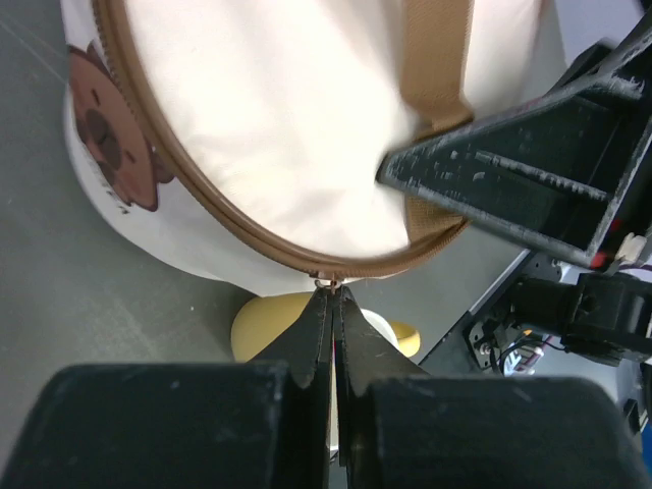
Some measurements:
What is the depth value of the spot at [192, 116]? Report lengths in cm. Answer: 11.1 centimeters
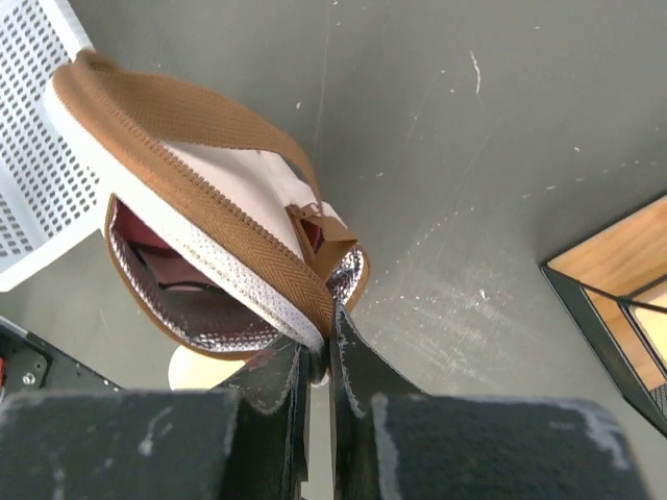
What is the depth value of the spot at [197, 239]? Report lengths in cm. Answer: 8.8 centimeters
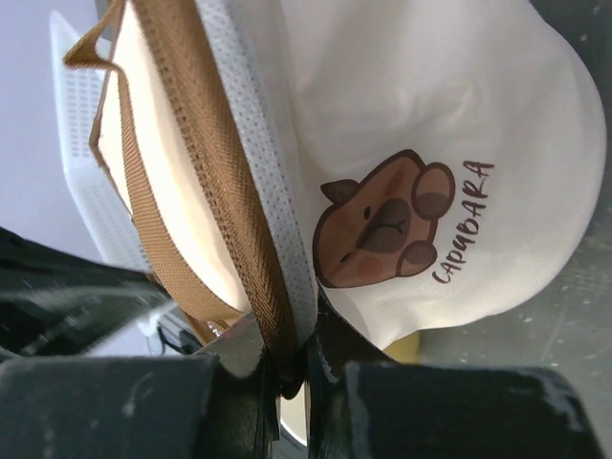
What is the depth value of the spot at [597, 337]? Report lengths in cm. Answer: 19.6 centimeters
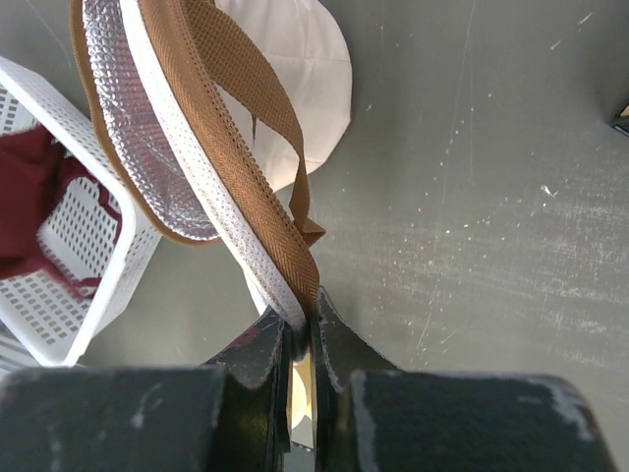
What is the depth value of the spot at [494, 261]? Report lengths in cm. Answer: 32.6 centimeters
